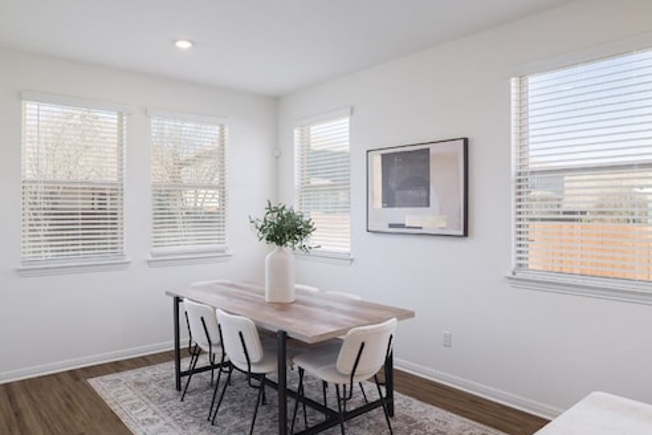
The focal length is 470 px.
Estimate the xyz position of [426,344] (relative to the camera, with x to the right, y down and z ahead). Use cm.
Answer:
(85, 109, 406)

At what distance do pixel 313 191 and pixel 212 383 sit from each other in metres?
2.37

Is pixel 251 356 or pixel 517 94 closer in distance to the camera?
pixel 251 356

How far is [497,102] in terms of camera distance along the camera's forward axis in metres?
3.59

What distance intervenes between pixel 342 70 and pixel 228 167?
5.42 ft

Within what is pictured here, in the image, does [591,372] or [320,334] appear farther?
[591,372]

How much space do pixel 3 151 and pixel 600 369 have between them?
15.5ft

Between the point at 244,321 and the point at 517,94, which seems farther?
the point at 517,94

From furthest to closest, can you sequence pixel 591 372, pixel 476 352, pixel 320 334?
pixel 476 352, pixel 591 372, pixel 320 334

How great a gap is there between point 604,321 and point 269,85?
12.3ft

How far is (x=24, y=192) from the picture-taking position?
12.6ft

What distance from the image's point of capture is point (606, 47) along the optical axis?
120 inches

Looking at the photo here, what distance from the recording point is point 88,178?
421cm

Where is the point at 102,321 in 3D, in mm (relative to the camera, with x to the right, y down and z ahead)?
(-2119, 986, 4269)

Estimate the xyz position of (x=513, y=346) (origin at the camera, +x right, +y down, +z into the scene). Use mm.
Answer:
(1362, 946, 3487)

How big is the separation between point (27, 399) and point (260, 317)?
6.83ft

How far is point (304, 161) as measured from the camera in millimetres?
5373

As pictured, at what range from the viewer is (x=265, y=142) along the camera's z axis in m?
5.57

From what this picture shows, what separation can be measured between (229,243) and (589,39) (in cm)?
379

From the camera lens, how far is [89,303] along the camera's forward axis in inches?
165

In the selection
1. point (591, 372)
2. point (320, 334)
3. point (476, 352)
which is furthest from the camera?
point (476, 352)

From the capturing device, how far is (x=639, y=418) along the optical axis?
3.65 feet

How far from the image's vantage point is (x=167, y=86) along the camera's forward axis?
471 centimetres
